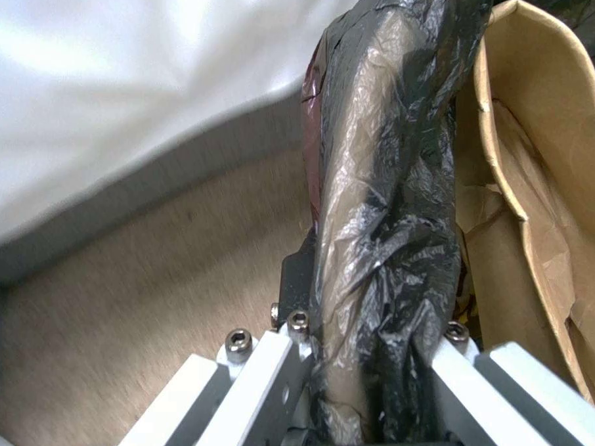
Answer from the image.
Checking: how far is the spot at 110,121 from my camera right now? Answer in a sentence.
Answer: It's roughly 24.3 cm from the lens.
Less than 30 cm from the camera: is that where the spot at 217,22 is? Yes or no?
Answer: Yes.
Tell me the distance between the camera and the spot at 154,103. Tell me briefly.
Answer: Depth: 25.3 cm.
